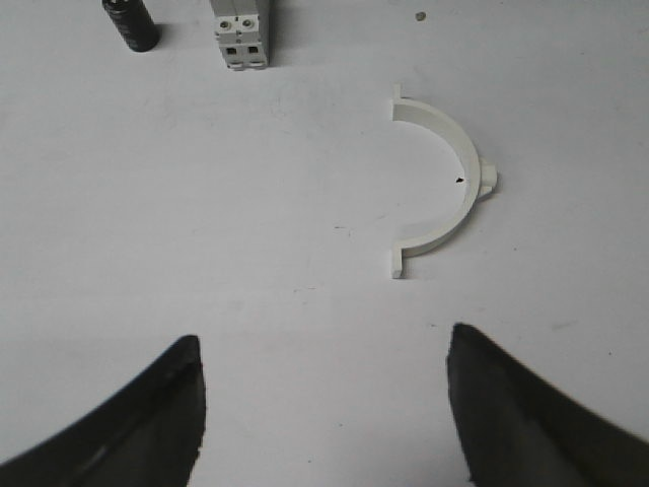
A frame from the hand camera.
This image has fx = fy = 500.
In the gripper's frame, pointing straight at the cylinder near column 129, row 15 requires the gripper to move up.
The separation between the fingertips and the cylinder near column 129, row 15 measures 38.7 centimetres.
